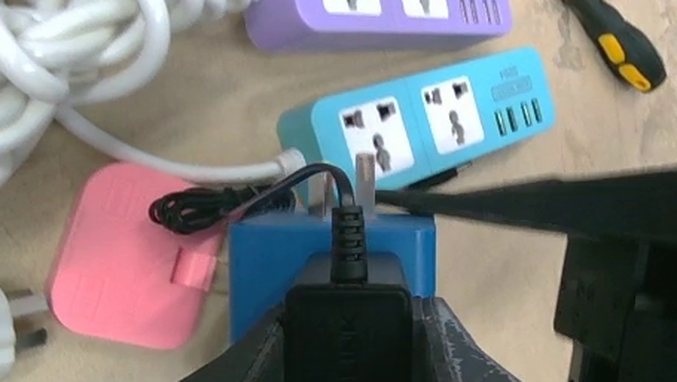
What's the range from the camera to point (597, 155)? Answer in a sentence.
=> The depth is 42.7 centimetres.
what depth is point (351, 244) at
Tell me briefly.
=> Depth: 14.6 centimetres.
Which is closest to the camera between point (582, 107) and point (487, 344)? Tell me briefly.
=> Point (487, 344), by the look of it.
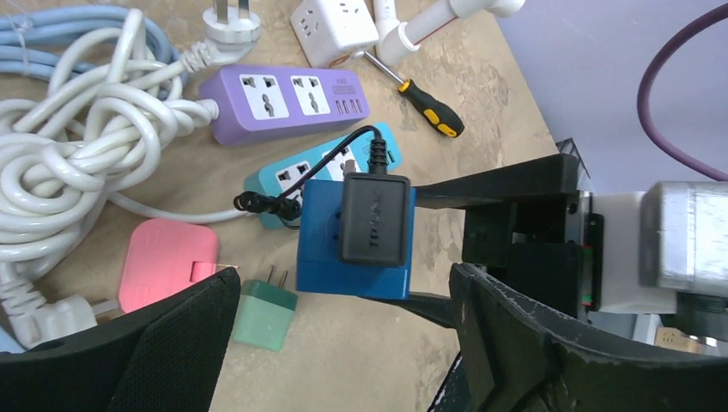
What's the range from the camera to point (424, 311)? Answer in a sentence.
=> The depth is 21.7 centimetres.
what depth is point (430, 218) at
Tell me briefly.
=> Depth: 44.4 centimetres.
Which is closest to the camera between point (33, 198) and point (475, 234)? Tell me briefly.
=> Point (33, 198), by the look of it.
